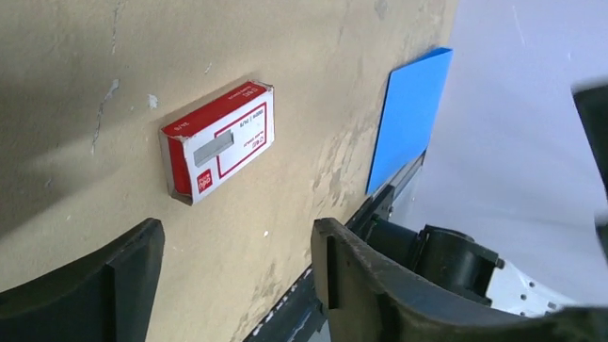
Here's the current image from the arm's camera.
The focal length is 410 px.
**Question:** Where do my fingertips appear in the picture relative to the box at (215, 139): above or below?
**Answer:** Below

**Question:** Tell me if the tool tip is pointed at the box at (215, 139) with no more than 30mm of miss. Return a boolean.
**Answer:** True

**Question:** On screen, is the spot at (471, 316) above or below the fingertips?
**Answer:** Below

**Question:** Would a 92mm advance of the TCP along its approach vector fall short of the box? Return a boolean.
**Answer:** False

